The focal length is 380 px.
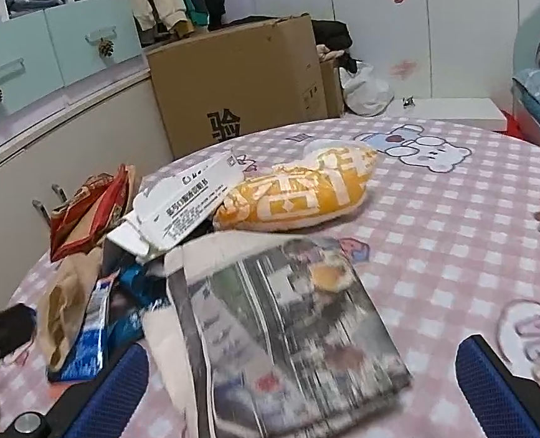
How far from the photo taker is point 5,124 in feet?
2.498

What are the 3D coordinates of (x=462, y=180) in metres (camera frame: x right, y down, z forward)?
(0.169, -0.035, 0.310)

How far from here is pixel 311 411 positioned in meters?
0.143

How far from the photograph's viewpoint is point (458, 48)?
4.444ft

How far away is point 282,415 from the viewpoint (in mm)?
145

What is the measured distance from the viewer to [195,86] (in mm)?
1069

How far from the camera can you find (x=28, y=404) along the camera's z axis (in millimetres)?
194

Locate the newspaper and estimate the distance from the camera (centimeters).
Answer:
(288, 341), 17.3 centimeters

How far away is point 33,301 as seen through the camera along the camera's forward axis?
294 millimetres

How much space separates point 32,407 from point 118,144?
0.931 m

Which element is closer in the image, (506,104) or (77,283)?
(77,283)

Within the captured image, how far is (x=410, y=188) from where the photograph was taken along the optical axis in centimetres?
31.8

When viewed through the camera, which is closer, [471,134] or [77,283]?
[77,283]

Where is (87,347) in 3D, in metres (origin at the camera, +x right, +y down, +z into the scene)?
(-0.109, 0.074, 0.201)

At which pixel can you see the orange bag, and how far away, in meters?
[301, 198], 0.279 meters

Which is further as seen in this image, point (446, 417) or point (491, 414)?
point (446, 417)

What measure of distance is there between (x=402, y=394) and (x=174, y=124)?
113.5 centimetres

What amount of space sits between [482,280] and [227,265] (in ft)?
0.507

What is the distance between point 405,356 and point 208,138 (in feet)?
3.473
